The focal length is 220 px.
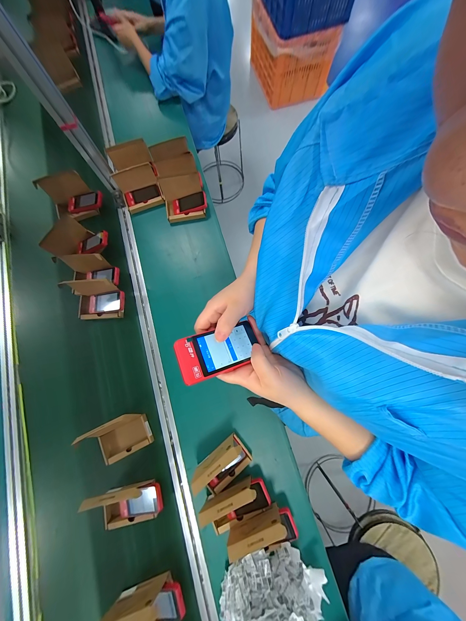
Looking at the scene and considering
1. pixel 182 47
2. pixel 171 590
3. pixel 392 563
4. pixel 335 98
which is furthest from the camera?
pixel 182 47

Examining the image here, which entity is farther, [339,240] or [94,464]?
[94,464]

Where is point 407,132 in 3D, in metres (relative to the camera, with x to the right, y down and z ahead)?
(0.128, -0.131, 0.161)

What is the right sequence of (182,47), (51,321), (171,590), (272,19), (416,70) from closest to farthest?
(416,70)
(171,590)
(182,47)
(51,321)
(272,19)

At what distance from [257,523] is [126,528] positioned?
0.355 metres

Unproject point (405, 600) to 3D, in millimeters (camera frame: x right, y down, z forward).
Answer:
(482, 809, 610)

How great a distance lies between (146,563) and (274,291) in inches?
31.30

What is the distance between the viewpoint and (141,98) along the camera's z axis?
1.434 m

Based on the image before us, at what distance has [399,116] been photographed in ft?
0.534

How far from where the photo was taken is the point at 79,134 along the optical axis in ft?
2.918

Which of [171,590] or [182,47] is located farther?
[182,47]

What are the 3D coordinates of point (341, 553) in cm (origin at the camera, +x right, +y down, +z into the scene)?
(38.0, 85.0, 76.4)

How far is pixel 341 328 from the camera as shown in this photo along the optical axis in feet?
0.656

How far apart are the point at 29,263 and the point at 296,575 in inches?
61.46

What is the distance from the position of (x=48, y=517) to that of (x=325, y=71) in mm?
3200

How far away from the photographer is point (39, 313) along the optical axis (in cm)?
107.8

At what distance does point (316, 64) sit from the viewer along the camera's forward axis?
175.7 centimetres

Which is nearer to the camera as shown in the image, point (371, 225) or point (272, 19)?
point (371, 225)

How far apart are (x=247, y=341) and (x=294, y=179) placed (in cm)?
21.1

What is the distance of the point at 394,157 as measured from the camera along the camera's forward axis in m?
0.166

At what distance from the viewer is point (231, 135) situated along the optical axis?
1.267m

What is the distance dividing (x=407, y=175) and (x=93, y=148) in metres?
1.147

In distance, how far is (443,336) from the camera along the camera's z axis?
0.152 meters
